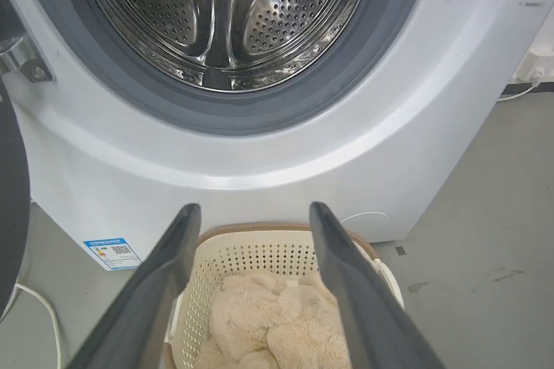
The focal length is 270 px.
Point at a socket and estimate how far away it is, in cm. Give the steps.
Position in the image: (540, 57)
Edge pixels: (526, 81), (547, 49)
Apparent span = √((547 - 526)² + (81 - 49)²) = 38 px
Physical span ≈ 11.3 cm
Depth = focal length · physical span / apparent span = 270 · 11.3 / 38 = 80.3 cm
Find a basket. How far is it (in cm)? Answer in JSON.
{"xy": [257, 246], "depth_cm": 48.4}
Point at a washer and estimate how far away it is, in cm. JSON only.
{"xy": [242, 115], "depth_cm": 33.9}
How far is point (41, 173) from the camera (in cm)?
33.8
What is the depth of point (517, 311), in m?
0.479
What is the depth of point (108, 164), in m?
0.338
